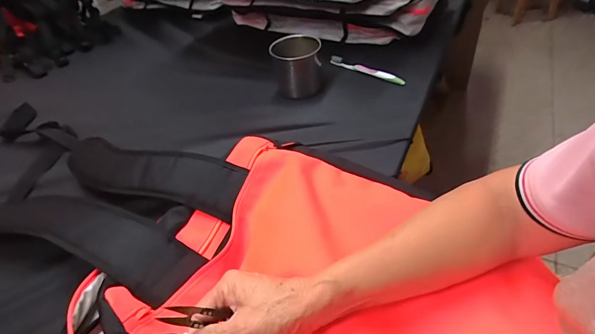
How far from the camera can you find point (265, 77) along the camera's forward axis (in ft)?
2.459

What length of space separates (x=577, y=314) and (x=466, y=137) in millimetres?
1668

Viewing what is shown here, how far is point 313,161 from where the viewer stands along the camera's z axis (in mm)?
490

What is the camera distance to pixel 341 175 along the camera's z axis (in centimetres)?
48.0

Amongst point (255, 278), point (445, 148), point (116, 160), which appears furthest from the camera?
point (445, 148)

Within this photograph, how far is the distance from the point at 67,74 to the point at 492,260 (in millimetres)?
1103

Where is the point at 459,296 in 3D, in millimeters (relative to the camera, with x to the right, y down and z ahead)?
(164, 132, 336)

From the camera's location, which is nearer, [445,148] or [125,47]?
[125,47]

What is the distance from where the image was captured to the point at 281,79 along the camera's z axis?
66.8 cm

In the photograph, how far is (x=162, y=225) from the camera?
16.76 inches

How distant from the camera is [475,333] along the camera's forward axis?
312mm

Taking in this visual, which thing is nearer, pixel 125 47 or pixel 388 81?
pixel 388 81

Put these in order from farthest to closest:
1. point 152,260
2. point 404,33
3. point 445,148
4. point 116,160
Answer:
point 445,148
point 404,33
point 116,160
point 152,260

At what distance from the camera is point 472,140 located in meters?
1.723

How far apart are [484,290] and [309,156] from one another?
27.8cm

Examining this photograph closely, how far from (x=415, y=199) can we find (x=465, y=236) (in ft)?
0.428

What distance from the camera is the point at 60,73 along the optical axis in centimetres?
93.8

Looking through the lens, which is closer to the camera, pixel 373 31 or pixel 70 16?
pixel 373 31

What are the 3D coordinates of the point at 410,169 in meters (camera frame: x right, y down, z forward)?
(0.287, 0.007, 0.840)

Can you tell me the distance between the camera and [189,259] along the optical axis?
0.406 meters

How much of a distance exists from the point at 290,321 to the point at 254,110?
0.474m

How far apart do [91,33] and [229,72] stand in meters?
0.563

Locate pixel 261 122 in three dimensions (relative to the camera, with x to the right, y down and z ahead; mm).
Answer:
(-68, -85, 628)
